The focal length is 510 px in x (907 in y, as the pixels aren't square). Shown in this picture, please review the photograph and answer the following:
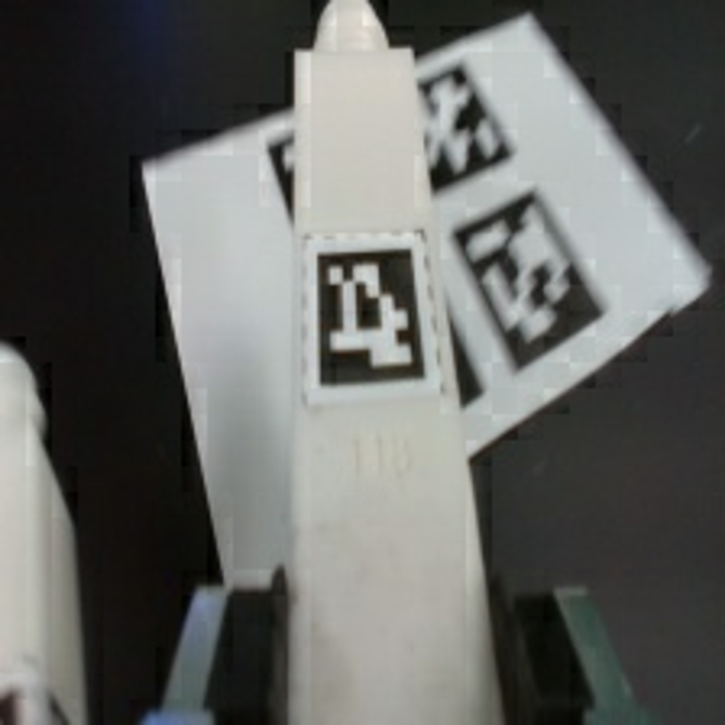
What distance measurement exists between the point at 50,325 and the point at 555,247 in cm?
20.4

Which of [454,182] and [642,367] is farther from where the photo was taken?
[454,182]

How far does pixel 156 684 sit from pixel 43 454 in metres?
0.049

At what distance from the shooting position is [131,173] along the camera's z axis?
22.5 centimetres

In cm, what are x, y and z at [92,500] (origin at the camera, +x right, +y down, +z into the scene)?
(-8.9, 2.6, 16.5)

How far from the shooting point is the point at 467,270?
0.705 feet

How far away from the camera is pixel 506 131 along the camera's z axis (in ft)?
0.835

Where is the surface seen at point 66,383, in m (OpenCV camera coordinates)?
(-0.106, 0.005, 0.181)

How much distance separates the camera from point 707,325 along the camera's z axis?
21.3cm

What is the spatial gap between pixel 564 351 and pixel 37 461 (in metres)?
0.180

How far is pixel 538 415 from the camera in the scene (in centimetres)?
18.9

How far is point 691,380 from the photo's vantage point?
0.660 ft

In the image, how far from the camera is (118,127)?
236 millimetres

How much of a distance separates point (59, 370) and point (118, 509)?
4.3 cm

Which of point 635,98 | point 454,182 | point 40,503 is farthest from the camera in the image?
point 635,98

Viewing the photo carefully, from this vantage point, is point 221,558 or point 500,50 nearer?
point 221,558

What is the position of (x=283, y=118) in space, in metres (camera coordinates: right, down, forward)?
(-0.041, -0.065, 0.247)

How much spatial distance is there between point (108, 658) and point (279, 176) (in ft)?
0.428

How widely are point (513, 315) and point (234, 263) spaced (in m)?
0.114

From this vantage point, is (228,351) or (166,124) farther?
(166,124)

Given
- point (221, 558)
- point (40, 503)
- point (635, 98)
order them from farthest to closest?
point (635, 98) > point (221, 558) > point (40, 503)

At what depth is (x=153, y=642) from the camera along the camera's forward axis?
0.492 feet

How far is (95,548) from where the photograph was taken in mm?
159
